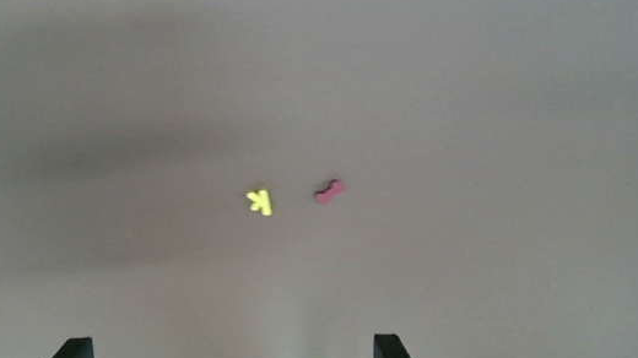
Operator: Locate the yellow letter and estimate the distance from the camera (millimeters).
Robot: column 259, row 201, 554 mm
